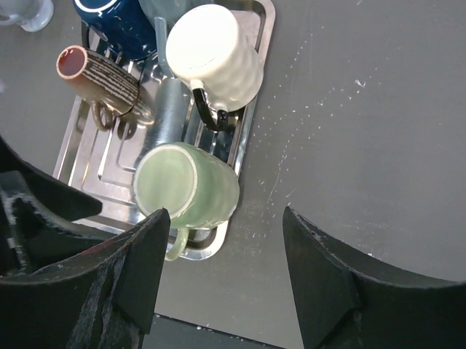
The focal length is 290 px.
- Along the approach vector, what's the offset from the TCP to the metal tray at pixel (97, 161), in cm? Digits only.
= 18.9
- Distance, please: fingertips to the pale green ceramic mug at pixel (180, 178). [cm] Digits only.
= 12.2
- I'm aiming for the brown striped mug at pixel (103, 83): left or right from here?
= left
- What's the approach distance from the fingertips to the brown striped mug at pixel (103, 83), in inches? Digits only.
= 8.8
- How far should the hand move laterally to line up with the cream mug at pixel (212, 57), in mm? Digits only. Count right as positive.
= -15
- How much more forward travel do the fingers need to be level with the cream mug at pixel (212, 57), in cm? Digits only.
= 18.4
